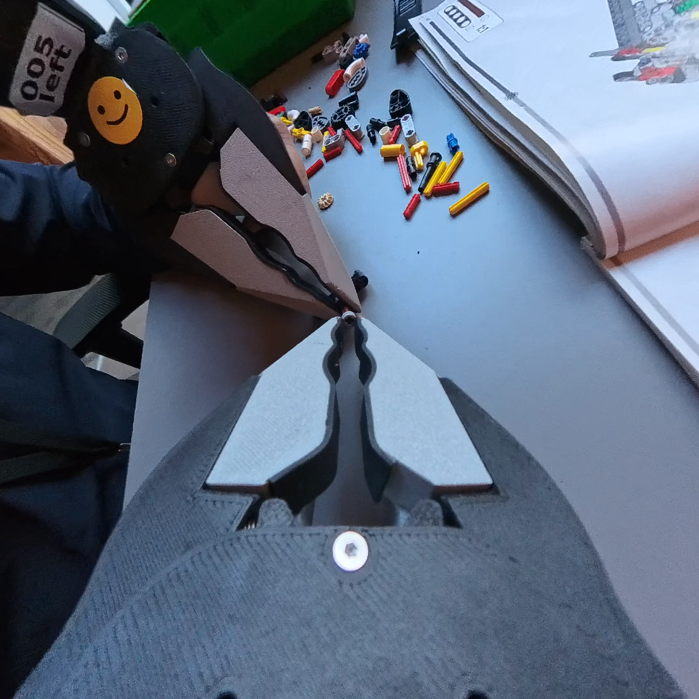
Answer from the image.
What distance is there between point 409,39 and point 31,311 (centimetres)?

about 330 centimeters

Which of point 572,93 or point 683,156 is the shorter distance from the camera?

point 683,156

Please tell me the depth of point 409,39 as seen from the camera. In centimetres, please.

about 23 centimeters

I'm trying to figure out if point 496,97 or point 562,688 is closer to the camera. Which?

point 562,688

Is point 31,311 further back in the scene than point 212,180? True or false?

true

